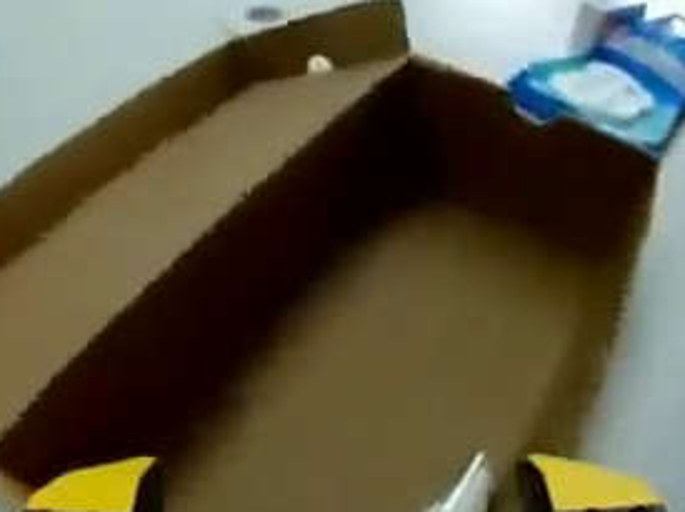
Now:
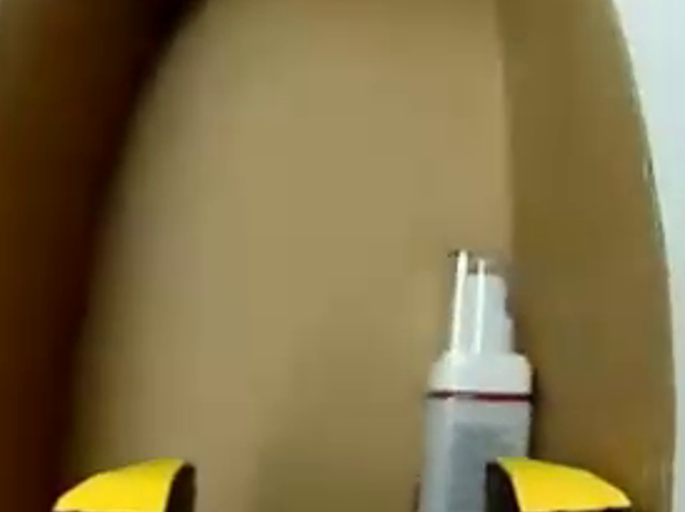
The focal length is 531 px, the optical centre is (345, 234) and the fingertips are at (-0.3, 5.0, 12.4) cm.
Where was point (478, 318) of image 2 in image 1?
[470, 492]
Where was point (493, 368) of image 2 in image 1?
out of view
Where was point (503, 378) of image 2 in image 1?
out of view
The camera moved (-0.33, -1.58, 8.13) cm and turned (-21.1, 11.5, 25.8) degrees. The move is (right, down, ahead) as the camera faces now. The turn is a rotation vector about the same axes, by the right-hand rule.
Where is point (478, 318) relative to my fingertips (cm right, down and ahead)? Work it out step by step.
In image 1: (470, 492)
Lens distortion: too large to triangulate
Estimated depth ~ 14.9 cm
Right of the camera = (x - centre x) * depth / focal length = (478 - 345) * 14.9 / 531 = 3.7 cm
Down from the camera = (y - centre y) * depth / focal length = (318 - 234) * 14.9 / 531 = 2.4 cm
From the fingertips = (right, down, depth) - fingertips = (3.7, 2.4, 14.9) - (-0.3, 5.0, 12.4) = (4.0, -2.6, 2.5) cm
If I closed now, would that point be between the fingertips? no
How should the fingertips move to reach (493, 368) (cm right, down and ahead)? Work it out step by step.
In image 1: out of view, so can't triangulate
Estimated depth ~ 13.6 cm
Right of the camera ~ 4.0 cm
Down from the camera ~ 3.6 cm
From the fingertips = (right, down, depth) - fingertips = (4.0, 3.6, 13.6) - (-0.3, 5.0, 12.4) = (4.3, -1.4, 1.2) cm
If I closed now, would that point be between the fingertips? maybe
